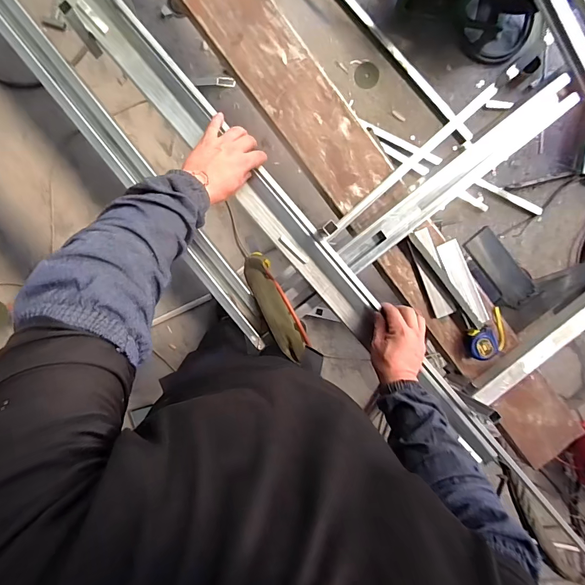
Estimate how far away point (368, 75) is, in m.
1.42
